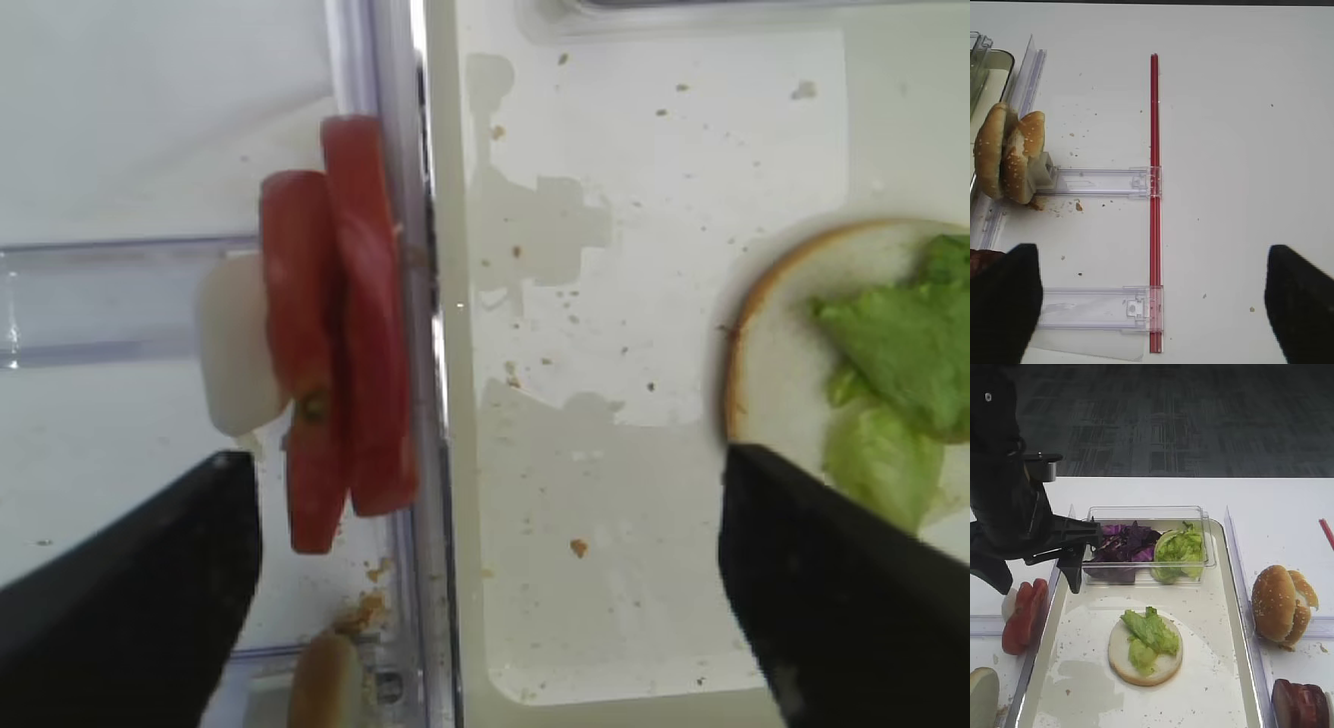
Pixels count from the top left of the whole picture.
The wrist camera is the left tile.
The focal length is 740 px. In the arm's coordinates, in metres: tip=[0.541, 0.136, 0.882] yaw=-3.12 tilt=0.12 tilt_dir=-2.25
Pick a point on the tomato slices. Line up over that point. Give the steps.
Tomato slices: pixel (341, 335)
Where the gripper would land: (460, 331)
Offset right in the image ≈ -0.029 m
Offset up in the image ≈ 0.016 m
Image right, in the arm's axes = (cos(yaw), sin(yaw)) = (cos(-3.12), sin(-3.12)) = (-1.000, -0.022)
Image up, in the arm's axes = (-sin(yaw), cos(yaw)) = (0.022, -1.000)
Move = offset right × image right + offset up × image up = -0.029 × (-1.000, -0.022) + 0.016 × (0.022, -1.000) = (0.029, -0.015) m
New position = tip + move = (0.541, 0.136) + (0.029, -0.015) = (0.570, 0.121) m
Length of the move = √(0.029² + (-0.015)²) = 0.033 m
Lined up before the move (within 0.02 m)? 0.033 ≥ 0.02, so no
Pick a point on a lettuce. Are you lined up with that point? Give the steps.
Lettuce: pixel (894, 349)
Where the gripper would land: (460, 331)
Offset right in the image ≈ 0.108 m
Offset up in the image ≈ 0.003 m
Image right, in the arm's axes = (cos(yaw), sin(yaw)) = (cos(-3.12), sin(-3.12)) = (-1.000, -0.022)
Image up, in the arm's axes = (-sin(yaw), cos(yaw)) = (0.022, -1.000)
Move = offset right × image right + offset up × image up = 0.108 × (-1.000, -0.022) + 0.003 × (0.022, -1.000) = (-0.108, -0.005) m
New position = tip + move = (0.541, 0.136) + (-0.108, -0.005) = (0.433, 0.131) m
Length of the move = √((-0.108)² + (-0.005)²) = 0.108 m
Lined up (within 0.02 m)? 0.108 ≥ 0.02, so no
